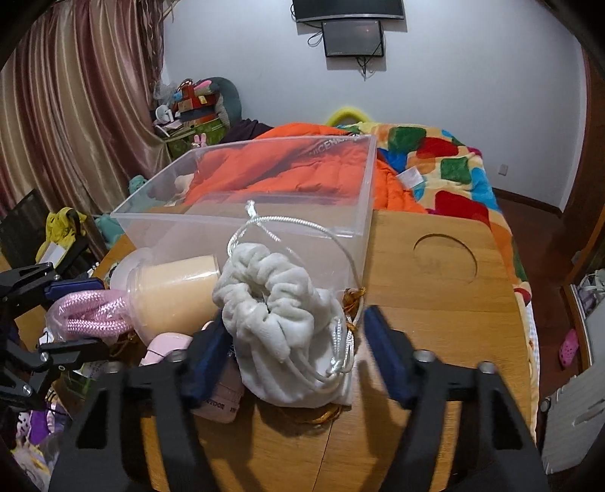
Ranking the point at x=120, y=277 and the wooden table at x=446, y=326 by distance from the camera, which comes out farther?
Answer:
point at x=120, y=277
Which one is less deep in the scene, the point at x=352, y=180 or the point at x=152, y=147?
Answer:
point at x=352, y=180
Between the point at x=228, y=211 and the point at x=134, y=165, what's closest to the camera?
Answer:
point at x=228, y=211
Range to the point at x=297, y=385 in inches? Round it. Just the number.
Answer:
3
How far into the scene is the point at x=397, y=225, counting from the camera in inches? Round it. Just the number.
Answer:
9
